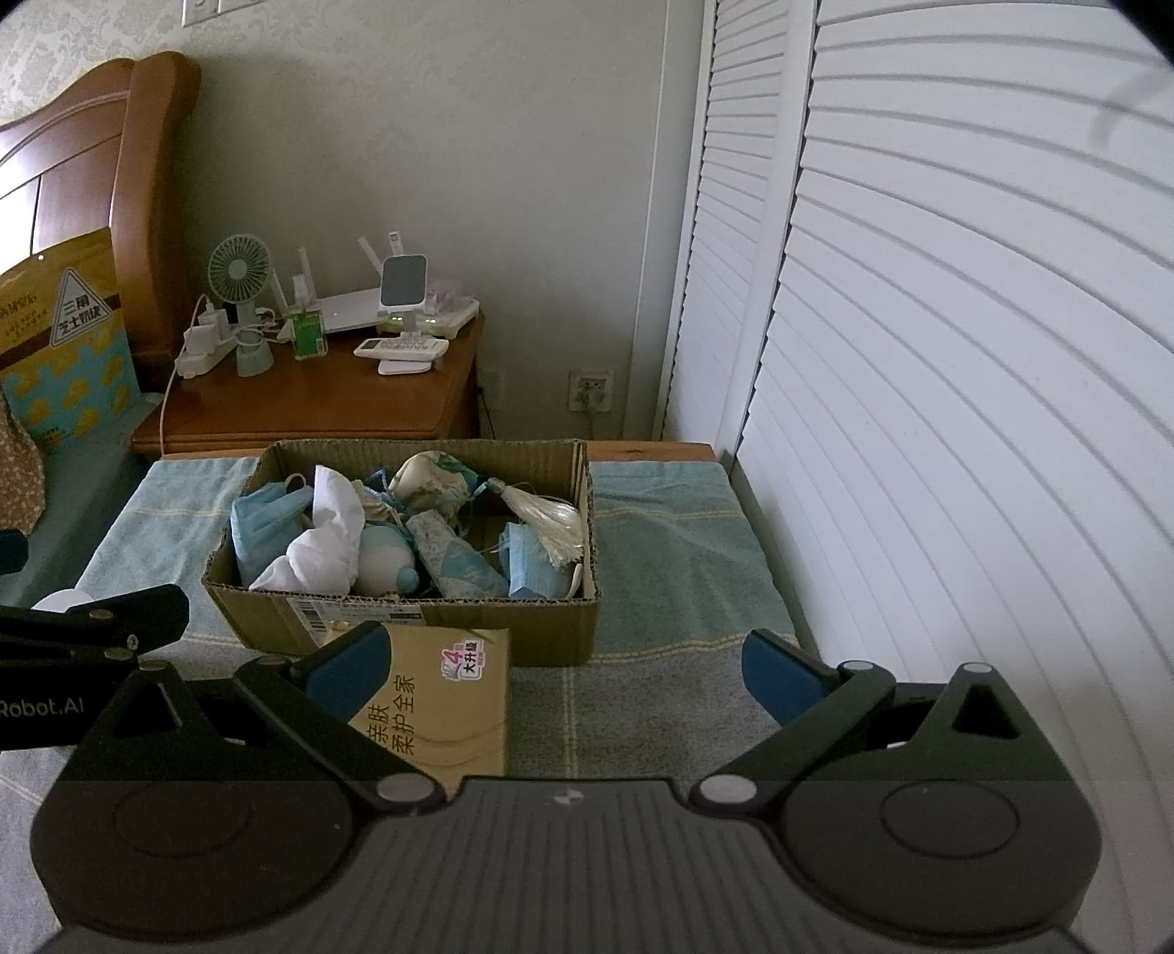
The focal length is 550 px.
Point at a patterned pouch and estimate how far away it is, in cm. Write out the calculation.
Position in the image: (456, 558)
Edges: (432, 583), (470, 545)
Size in the image = √((470 - 432)² + (583 - 545)²) = 54 px
Physical size ≈ 3.3 cm
Depth = focal length · physical size / size in the image = 550 · 3.3 / 54 = 33.6 cm
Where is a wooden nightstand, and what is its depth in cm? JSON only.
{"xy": [331, 404], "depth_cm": 64.3}
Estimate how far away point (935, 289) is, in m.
0.211
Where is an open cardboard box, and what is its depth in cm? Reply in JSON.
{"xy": [550, 631], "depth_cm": 28.4}
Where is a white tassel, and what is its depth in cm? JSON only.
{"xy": [547, 525], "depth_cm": 34.5}
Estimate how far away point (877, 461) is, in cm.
27.6
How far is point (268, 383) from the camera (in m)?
0.686
